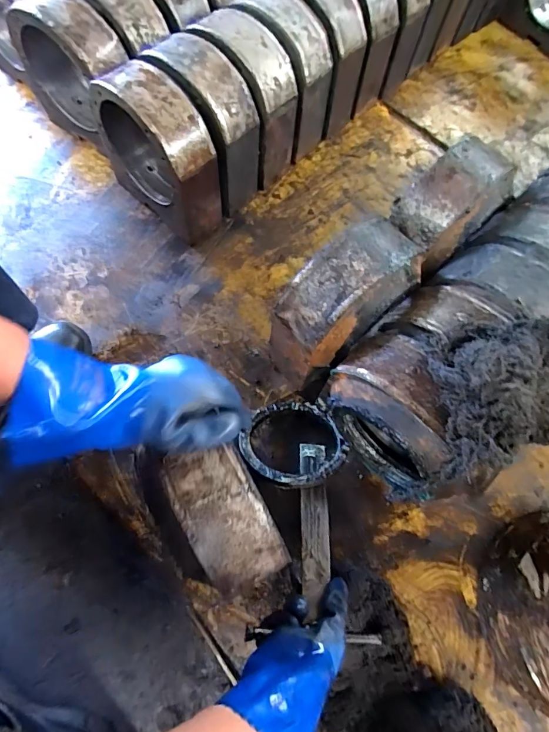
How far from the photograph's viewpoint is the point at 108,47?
705 millimetres

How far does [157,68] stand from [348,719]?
0.96 metres

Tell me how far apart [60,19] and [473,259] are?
2.455 feet

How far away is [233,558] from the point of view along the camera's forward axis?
408 millimetres

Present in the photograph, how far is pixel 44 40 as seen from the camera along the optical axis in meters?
0.75

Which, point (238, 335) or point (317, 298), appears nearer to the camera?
point (317, 298)

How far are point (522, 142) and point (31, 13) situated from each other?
0.98 meters

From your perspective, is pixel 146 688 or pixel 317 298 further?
pixel 146 688

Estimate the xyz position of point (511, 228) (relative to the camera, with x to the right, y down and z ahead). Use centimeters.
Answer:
(32.9, -19.1, 57.6)

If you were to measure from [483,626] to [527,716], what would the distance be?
0.11 m

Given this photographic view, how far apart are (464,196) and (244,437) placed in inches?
18.16

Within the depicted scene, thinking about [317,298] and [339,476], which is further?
[339,476]

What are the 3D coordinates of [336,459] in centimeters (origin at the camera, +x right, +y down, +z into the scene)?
(8.8, 13.4, 59.1)

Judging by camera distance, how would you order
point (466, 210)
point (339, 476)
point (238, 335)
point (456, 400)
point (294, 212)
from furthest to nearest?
point (294, 212)
point (238, 335)
point (339, 476)
point (466, 210)
point (456, 400)

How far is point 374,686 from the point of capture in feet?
1.79

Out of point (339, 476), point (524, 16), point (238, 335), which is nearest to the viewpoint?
point (339, 476)

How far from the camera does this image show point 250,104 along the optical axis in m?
0.69

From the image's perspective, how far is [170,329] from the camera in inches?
29.27

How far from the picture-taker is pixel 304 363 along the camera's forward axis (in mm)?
595

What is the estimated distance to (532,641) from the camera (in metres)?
0.48

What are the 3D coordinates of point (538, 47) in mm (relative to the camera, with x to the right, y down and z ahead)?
(673, -812, 1056)

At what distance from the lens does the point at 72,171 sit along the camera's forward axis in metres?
0.86

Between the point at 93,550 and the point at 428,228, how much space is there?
0.67m
